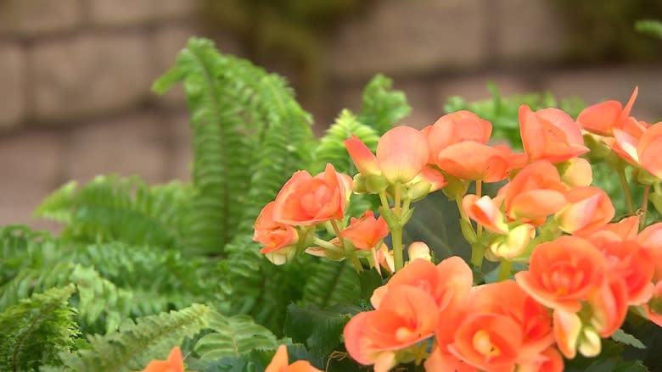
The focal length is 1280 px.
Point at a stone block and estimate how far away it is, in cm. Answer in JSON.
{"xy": [89, 74], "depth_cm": 327.3}
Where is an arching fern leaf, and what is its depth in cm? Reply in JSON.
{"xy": [118, 211], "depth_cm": 115.7}
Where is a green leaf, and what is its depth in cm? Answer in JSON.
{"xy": [233, 337], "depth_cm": 81.1}
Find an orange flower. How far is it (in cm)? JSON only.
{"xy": [432, 282], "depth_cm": 66.8}
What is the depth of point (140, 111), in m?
3.40
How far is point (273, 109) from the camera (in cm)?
104.7
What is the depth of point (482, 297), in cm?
65.8
